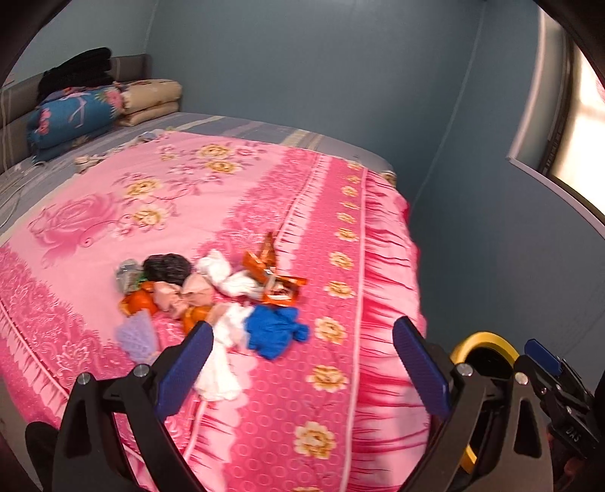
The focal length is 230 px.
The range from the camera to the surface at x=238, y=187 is 0.600 m.
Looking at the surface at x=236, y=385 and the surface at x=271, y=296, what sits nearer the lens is the surface at x=236, y=385.
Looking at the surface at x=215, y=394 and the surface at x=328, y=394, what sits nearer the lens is the surface at x=215, y=394.
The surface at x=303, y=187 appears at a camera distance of 0.679 m.
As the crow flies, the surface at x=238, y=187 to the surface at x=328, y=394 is 0.542 m.
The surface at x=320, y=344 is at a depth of 0.322 m.
